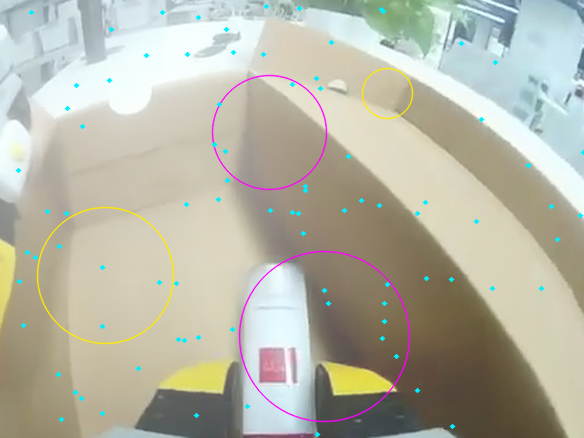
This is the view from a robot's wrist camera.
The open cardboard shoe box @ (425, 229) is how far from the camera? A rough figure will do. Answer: approximately 0.08 meters
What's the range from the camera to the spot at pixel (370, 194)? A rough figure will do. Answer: approximately 0.10 meters
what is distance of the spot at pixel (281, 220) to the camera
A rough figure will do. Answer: approximately 0.18 meters
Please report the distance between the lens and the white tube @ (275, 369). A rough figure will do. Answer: approximately 0.11 meters
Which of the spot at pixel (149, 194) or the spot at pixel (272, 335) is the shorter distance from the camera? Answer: the spot at pixel (272, 335)
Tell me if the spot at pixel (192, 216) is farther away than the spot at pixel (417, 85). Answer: no
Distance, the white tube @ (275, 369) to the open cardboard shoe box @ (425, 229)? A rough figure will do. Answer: approximately 0.08 meters
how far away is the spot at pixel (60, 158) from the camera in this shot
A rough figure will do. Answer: approximately 0.14 meters
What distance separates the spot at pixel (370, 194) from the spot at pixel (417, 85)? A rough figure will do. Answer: approximately 0.20 meters
